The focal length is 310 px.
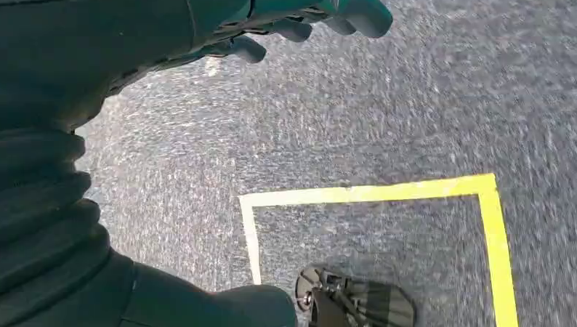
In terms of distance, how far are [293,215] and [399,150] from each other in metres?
0.12

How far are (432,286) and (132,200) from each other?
15.11 inches

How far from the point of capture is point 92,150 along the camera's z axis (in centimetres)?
49.9

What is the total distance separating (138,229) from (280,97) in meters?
0.26

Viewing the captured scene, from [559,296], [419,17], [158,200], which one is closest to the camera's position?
[559,296]

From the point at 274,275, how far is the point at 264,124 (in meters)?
0.16

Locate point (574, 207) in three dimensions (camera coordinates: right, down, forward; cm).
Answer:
(20.3, 3.1, 21.2)

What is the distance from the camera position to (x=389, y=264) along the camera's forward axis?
263 millimetres

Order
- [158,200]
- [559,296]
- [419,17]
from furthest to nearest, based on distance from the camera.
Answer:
[158,200], [419,17], [559,296]

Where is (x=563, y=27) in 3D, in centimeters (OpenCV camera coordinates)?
(21.4, -10.6, 23.4)

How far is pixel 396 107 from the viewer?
0.935 ft

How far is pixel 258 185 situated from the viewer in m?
0.34

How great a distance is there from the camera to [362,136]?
0.30m

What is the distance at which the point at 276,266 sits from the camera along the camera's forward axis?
313 mm

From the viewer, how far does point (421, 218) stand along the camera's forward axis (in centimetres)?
25.8

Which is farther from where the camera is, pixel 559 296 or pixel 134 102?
pixel 134 102

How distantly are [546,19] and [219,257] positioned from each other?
0.37 metres

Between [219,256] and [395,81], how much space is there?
0.26 metres

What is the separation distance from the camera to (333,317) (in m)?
0.25

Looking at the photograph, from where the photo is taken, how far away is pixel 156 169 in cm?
42.2

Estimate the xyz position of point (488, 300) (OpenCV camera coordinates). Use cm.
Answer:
(15.0, 10.2, 22.5)
